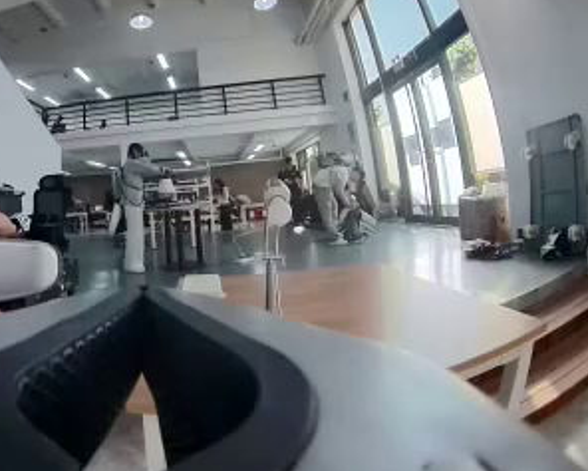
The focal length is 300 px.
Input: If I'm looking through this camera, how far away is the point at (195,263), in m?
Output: Estimated at 3.970 metres.
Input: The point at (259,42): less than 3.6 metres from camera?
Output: no
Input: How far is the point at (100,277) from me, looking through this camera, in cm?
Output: 307.4 centimetres from the camera.
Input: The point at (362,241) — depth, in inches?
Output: About 205.7 inches.
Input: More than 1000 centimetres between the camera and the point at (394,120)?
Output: no
